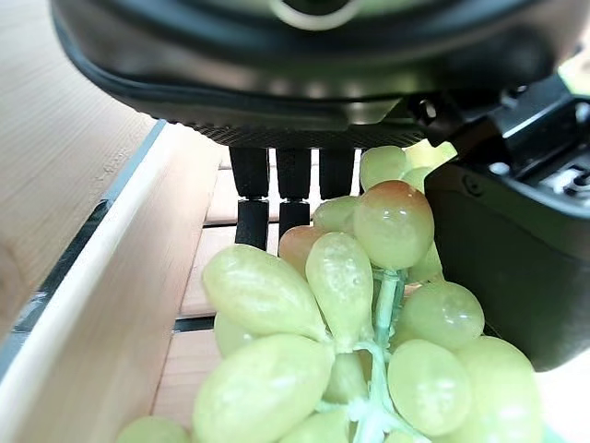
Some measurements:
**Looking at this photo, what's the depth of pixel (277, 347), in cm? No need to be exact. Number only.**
6

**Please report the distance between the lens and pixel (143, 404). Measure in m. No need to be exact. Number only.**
0.11

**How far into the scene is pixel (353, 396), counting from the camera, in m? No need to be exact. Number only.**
0.07

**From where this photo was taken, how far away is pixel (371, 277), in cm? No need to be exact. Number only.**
7

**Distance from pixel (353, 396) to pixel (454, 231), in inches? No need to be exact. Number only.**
2

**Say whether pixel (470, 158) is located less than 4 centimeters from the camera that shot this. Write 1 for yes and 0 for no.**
0

